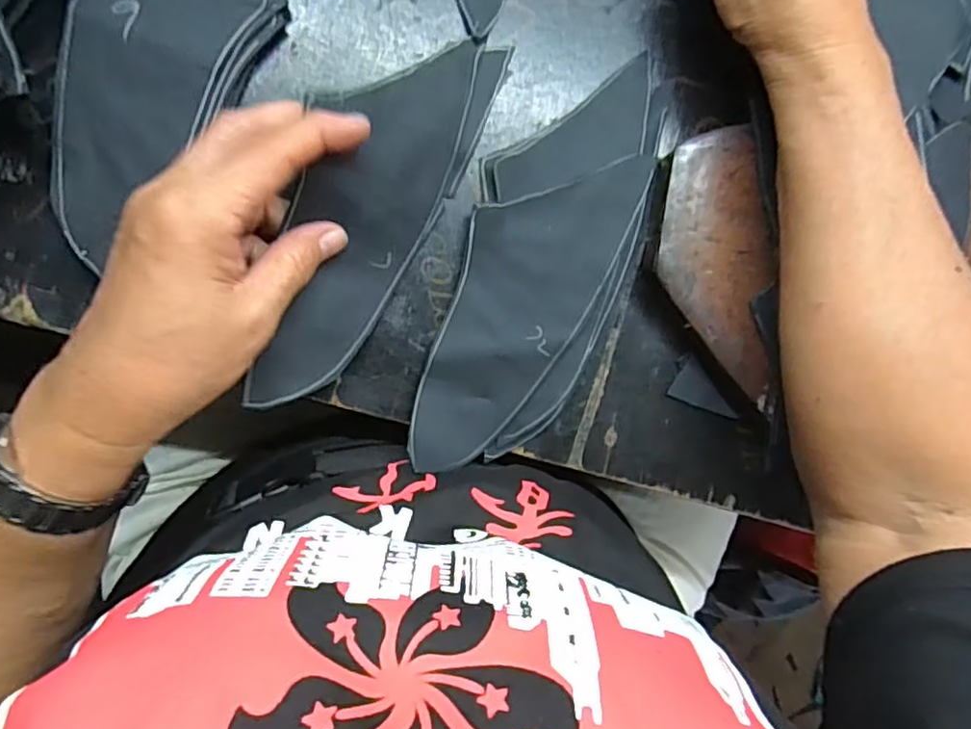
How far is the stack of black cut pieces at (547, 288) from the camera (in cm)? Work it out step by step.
Edge pixels: (626, 63), (507, 453)
Actual size: about 20.2 cm
Size in the image = sqrt((626 - 507)^2 + (453 - 63)^2) = 408 px
Focal length: about 640 px
Depth = focal length * actual size / size in the image = 640 * 20.2 / 408 = 31.7 cm
